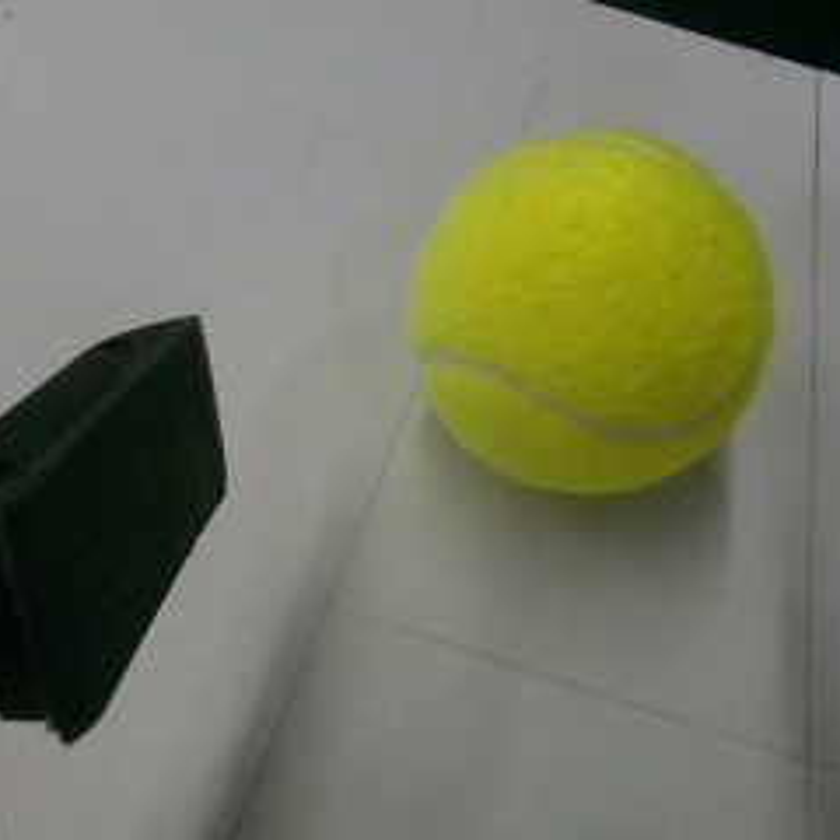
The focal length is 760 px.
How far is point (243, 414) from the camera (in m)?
0.158
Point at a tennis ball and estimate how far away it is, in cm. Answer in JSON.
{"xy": [593, 299], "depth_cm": 11.4}
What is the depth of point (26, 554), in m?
0.062
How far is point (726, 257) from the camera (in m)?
0.119
